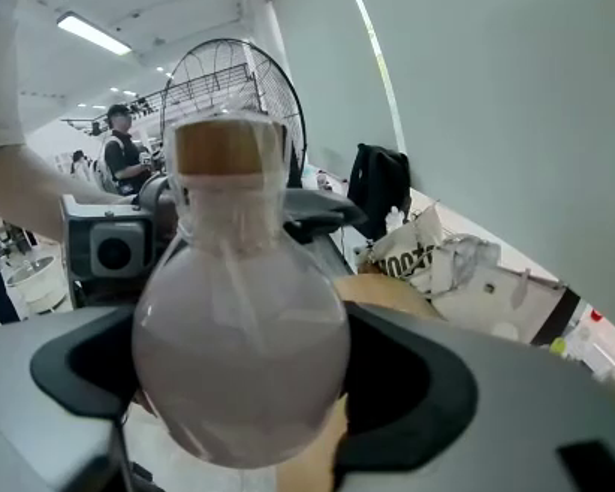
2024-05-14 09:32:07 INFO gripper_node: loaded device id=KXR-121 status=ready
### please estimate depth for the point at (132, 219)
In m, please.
That's 0.103 m.

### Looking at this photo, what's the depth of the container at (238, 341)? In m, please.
Close to 0.075 m.

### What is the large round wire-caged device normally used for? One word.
Cooling

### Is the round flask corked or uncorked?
Corked

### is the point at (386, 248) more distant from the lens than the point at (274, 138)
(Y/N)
Y

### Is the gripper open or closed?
Closed around a bottle

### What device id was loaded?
KXR-121

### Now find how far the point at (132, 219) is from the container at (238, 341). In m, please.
Estimated: 0.092 m.

